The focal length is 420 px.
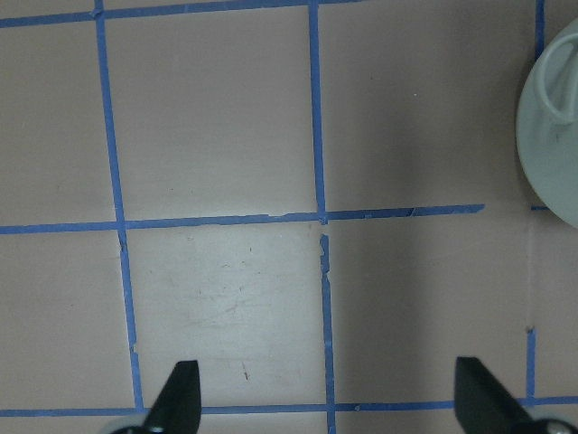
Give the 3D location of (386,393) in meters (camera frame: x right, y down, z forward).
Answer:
(0.116, 0.214, 0.513)

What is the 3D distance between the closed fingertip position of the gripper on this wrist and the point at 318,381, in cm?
38.2

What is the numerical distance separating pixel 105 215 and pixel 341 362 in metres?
0.334

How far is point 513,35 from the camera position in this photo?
45.2 centimetres

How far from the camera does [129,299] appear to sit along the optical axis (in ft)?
1.674

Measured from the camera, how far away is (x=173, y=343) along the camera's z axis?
515 millimetres

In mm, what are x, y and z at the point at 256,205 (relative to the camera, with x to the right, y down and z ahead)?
(-40, -15, 489)

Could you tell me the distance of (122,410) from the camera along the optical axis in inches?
20.86

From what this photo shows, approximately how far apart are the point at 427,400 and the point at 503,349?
0.110m

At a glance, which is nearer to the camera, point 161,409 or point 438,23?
point 161,409

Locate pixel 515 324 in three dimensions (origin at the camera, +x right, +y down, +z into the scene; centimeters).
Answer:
(26.4, 12.4, 49.4)

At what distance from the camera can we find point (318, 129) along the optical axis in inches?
18.68

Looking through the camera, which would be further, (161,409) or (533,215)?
(533,215)

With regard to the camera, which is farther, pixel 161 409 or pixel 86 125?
pixel 86 125

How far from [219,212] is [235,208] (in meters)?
0.019

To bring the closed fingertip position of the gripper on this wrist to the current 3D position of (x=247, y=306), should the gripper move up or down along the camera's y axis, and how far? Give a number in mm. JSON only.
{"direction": "down", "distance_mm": 48}

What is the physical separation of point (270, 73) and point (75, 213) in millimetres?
283

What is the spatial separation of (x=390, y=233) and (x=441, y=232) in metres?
0.058

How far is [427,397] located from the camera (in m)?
0.511

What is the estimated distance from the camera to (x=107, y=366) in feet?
1.717

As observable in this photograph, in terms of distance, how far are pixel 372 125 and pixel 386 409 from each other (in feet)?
1.125

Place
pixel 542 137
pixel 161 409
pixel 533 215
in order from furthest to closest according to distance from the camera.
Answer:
1. pixel 533 215
2. pixel 542 137
3. pixel 161 409

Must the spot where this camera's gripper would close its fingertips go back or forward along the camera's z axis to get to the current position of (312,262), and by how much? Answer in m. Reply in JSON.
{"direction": "forward", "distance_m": 0.335}

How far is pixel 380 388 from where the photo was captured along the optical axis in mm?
512

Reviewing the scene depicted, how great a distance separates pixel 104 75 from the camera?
1.563ft

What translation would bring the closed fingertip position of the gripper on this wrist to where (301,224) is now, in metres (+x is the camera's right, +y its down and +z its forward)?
(-0.001, -0.050, 0.329)

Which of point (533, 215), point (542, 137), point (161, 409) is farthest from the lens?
point (533, 215)
